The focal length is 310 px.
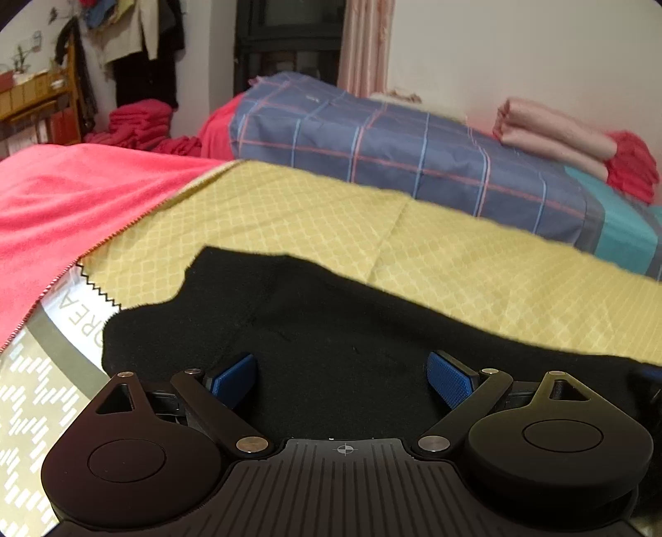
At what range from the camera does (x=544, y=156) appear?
2.869ft

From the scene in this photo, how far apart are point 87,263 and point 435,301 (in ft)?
0.964

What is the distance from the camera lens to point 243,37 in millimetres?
1349

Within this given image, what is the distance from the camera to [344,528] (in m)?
0.038

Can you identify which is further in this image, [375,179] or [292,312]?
[375,179]

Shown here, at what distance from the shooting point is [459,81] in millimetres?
1068

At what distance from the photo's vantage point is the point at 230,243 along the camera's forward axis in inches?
9.87

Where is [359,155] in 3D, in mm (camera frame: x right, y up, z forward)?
(43, 310, 728)

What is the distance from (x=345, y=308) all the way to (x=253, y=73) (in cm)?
195.4

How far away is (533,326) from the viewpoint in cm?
21.6

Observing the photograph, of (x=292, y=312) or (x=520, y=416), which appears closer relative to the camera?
(x=520, y=416)

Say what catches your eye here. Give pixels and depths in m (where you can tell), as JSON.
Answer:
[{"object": "bed", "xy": [58, 417]}, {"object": "black pants", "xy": [331, 343], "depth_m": 0.175}, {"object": "pink blanket", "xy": [62, 207]}, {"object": "yellow cloth", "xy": [414, 256], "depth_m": 0.257}]

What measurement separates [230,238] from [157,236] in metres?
0.078

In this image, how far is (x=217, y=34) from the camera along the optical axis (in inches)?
48.33

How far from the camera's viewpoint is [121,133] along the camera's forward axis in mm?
1249

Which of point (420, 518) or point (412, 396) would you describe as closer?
point (420, 518)

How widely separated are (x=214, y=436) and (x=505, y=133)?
1.222 metres

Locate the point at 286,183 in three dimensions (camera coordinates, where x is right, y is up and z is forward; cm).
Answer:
(-6.5, 11.1, 34.1)
